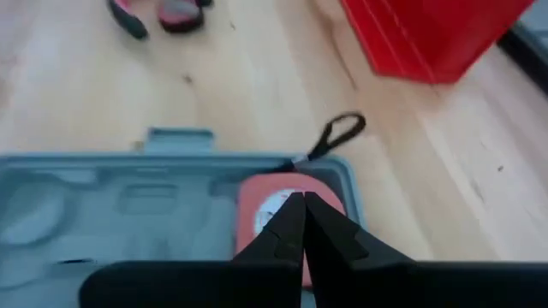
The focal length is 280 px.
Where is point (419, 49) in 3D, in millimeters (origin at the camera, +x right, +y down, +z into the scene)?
(139, -102, 264)

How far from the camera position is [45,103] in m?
0.200

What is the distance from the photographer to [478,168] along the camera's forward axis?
0.204 m

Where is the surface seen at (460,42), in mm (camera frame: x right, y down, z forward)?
(152, -93, 226)

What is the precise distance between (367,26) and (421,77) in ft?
0.263

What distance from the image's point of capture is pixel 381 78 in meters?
0.249

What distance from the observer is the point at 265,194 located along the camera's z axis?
0.482 feet

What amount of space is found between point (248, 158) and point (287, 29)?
17.2cm

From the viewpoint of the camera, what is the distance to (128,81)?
0.720 ft

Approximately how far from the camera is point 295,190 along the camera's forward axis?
0.149m

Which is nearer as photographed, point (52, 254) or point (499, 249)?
point (52, 254)

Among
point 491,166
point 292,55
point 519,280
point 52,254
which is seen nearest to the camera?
point 519,280

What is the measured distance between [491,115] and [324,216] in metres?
0.237

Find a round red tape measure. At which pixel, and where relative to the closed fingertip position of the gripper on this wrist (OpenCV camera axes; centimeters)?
(266, 205), offset (-1.5, 0.7, 3.4)

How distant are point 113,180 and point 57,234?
37mm

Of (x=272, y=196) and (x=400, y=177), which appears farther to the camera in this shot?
(x=400, y=177)

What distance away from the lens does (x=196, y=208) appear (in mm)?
158

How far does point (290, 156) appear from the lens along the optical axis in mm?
168
